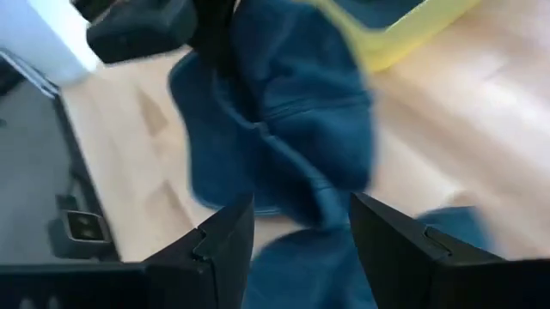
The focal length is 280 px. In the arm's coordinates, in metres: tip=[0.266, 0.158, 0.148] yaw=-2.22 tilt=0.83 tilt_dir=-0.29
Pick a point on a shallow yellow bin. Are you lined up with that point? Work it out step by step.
Shallow yellow bin: at (381, 45)
Where the gripper would land if lowered vertically: (356, 242)
Error right in the image ≈ 0.047 m
Error up in the image ≈ 0.175 m
Image right, in the arm's axes = (cos(yaw), sin(yaw)) = (cos(-2.22), sin(-2.22)) = (-0.605, -0.797)
Image up, in the arm's axes = (-sin(yaw), cos(yaw)) = (0.797, -0.605)
Move = error right × image right + error up × image up = 0.047 × (-0.605, -0.797) + 0.175 × (0.797, -0.605) = (0.111, -0.143) m
New position = tip + move = (0.266, 0.158) + (0.111, -0.143) = (0.377, 0.015) m
Length of the move = √(0.111² + (-0.143)²) = 0.181 m
Lined up (within 0.02 m)? 0.181 ≥ 0.02, so no
